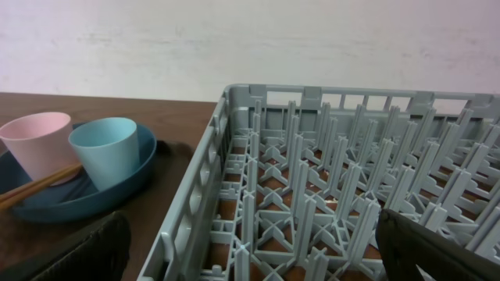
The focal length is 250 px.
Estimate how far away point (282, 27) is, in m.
0.52
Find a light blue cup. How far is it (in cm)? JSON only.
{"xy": [103, 160], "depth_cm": 29.0}
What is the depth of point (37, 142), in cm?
29.8
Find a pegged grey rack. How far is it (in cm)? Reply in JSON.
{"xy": [302, 164], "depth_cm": 26.3}
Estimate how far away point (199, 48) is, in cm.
55.8
